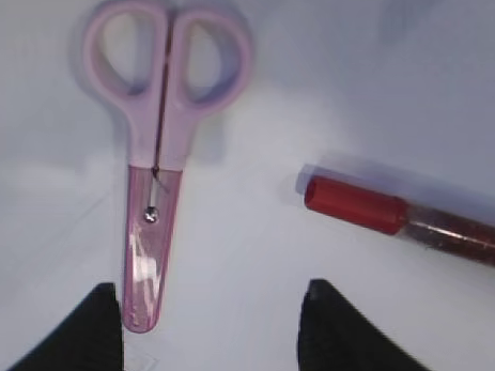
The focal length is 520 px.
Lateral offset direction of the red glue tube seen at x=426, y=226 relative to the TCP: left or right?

right

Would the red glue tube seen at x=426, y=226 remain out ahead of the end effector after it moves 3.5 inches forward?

no

